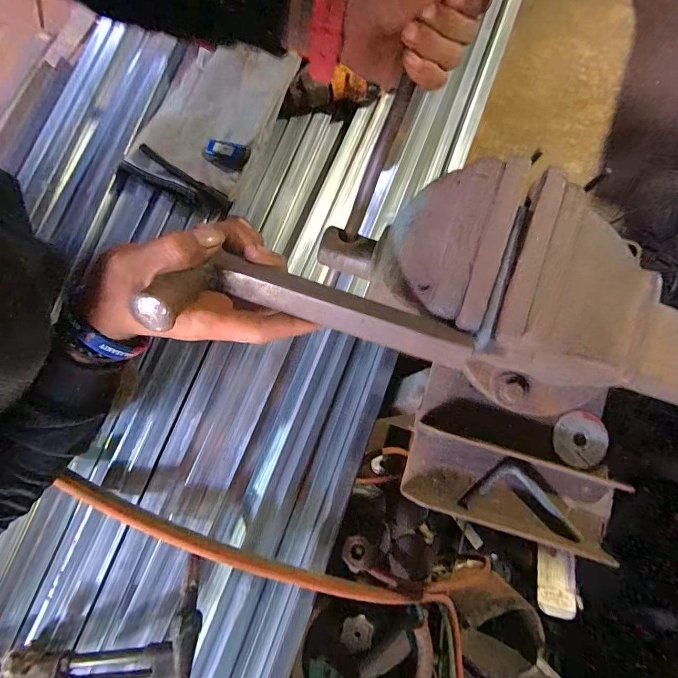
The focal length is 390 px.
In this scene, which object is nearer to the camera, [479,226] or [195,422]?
[479,226]

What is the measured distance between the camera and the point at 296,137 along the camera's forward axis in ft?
1.932

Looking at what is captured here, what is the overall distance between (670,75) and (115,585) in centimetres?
239.4

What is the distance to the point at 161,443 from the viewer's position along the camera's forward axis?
48.0 cm

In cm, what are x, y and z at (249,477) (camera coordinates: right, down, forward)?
(-11.2, 17.4, 49.0)

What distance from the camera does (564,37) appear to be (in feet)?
4.579

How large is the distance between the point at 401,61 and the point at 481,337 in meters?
0.222

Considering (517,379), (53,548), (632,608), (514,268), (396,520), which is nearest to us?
(514,268)

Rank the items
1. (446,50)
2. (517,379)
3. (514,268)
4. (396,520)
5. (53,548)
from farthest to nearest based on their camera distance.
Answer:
(396,520) → (53,548) → (517,379) → (446,50) → (514,268)

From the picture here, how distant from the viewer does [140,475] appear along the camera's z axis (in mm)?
473

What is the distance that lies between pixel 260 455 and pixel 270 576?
0.136 m

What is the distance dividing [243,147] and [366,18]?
0.951ft

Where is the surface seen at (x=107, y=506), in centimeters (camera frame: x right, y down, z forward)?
(-26.0, 18.8, 43.7)

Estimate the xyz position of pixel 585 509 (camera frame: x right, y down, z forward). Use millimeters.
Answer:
(275, 191, 435)

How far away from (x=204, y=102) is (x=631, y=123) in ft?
6.234

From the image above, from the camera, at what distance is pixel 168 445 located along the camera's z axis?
1.570ft

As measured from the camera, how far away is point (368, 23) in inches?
11.63

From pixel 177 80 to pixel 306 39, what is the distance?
42.6 cm

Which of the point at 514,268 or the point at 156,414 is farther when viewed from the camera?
the point at 156,414

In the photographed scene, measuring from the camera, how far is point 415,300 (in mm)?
277

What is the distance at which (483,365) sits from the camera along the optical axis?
42.0 cm

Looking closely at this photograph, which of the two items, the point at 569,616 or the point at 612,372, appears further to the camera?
the point at 569,616

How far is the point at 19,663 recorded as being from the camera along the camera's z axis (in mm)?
386
